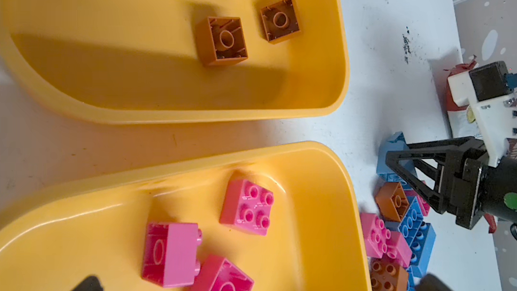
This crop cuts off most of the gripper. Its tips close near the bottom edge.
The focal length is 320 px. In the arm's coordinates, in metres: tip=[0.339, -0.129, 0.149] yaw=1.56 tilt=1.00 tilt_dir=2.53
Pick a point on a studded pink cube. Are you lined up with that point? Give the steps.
Studded pink cube: pixel (248, 200)
Spot straight below the gripper: (110, 251)
Gap right in the image ≈ 0.089 m
Gap up in the image ≈ 0.029 m
Image right, in the arm's axes = (cos(yaw), sin(yaw)) = (cos(1.56), sin(1.56)) = (0.011, 1.000)
Image up, in the arm's axes = (-sin(yaw), cos(yaw)) = (-1.000, 0.011)
Move = gap right × image right + gap up × image up = 0.089 × (0.011, 1.000) + 0.029 × (-1.000, 0.011) = (-0.028, 0.089) m
New position = tip + move = (0.339, -0.129) + (-0.028, 0.089) = (0.311, -0.040) m
Length of the move = √((-0.028)² + 0.089²) = 0.093 m
Lined up (within 0.02 m)? 0.093 ≥ 0.02, so no
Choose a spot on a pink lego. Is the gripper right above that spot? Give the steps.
Pink lego: pixel (172, 239)
Spot straight below the gripper: (110, 251)
Gap right in the image ≈ 0.023 m
Gap up in the image ≈ 0.006 m
Image right, in the arm's axes = (cos(yaw), sin(yaw)) = (cos(1.56), sin(1.56)) = (0.011, 1.000)
Image up, in the arm's axes = (-sin(yaw), cos(yaw)) = (-1.000, 0.011)
Move = gap right × image right + gap up × image up = 0.023 × (0.011, 1.000) + 0.006 × (-1.000, 0.011) = (-0.006, 0.023) m
New position = tip + move = (0.339, -0.129) + (-0.006, 0.023) = (0.333, -0.106) m
Length of the move = √((-0.006)² + 0.023²) = 0.024 m
Lined up (within 0.02 m)? 0.024 ≥ 0.02, so no
